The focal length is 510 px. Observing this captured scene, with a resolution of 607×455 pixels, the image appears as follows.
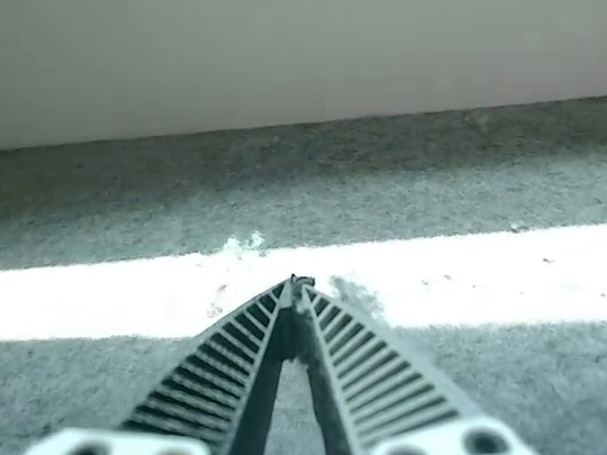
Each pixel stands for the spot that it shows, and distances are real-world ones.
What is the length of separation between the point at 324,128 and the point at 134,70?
0.171 m

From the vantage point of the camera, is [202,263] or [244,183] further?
[244,183]

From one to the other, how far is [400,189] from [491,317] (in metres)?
0.129

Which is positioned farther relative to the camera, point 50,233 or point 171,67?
point 171,67

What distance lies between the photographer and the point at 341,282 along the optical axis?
0.969ft

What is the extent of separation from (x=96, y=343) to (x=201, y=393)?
216 millimetres

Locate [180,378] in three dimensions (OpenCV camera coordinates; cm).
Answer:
(-2.2, 2.7, 9.5)

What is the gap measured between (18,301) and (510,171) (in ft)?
1.110

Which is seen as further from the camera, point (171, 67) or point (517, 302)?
point (171, 67)

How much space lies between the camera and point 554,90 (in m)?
0.438

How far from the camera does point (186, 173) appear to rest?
41.7 cm

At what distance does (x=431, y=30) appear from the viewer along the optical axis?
410mm

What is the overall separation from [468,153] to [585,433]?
0.233 m

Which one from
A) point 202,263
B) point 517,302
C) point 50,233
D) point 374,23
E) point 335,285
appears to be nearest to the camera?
point 517,302

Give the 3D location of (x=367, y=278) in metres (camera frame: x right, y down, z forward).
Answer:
(0.037, 0.030, 0.296)

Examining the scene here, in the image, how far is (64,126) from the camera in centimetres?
47.7

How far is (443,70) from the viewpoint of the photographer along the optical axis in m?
0.431

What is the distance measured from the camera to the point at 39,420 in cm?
24.9

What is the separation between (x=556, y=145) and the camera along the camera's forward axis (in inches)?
15.17

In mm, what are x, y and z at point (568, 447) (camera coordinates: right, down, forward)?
(108, 89, 205)

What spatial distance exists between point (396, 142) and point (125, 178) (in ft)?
0.739

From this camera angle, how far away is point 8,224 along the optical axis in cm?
38.8

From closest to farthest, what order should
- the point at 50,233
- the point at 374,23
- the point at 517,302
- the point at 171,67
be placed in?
the point at 517,302
the point at 50,233
the point at 374,23
the point at 171,67
